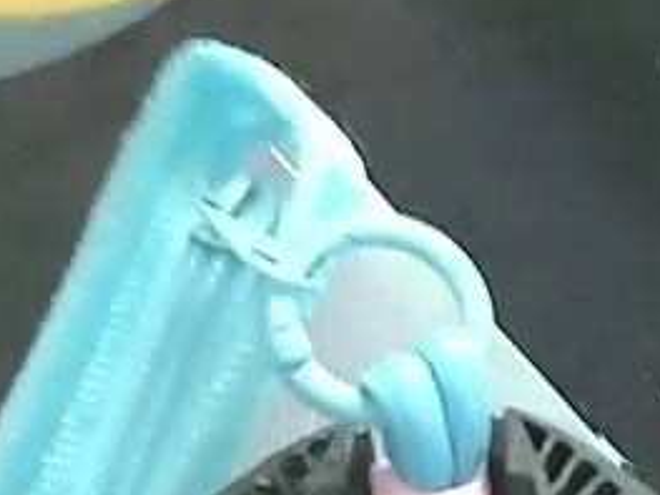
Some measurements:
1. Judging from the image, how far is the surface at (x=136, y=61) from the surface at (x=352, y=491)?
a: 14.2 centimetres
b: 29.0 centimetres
b
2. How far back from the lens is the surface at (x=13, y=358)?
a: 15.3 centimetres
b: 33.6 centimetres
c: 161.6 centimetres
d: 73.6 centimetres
b
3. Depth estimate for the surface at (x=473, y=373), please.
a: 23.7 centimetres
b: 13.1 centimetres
b
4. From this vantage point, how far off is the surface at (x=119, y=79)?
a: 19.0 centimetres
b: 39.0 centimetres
b
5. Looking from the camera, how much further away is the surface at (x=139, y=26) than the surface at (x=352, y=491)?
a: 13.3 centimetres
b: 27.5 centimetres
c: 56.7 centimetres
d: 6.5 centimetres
b
